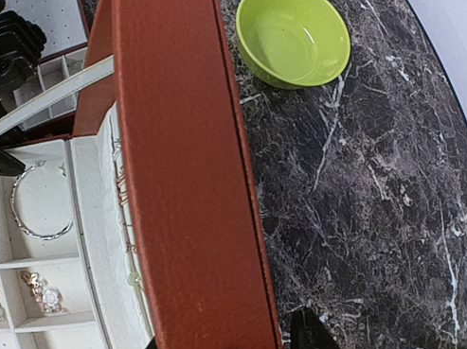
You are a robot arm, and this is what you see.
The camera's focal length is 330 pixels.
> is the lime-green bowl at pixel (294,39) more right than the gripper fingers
Yes
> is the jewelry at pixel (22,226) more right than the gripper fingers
No
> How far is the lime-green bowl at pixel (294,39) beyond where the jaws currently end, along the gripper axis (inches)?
11.0 inches from the fingertips.
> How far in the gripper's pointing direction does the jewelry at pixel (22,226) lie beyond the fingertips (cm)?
The jewelry at pixel (22,226): 11.8 centimetres.
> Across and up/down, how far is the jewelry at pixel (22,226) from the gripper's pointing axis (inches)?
Move 7.4 inches to the left and 2.5 inches down.
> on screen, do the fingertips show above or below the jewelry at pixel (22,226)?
In the shot, the fingertips are below the jewelry at pixel (22,226).
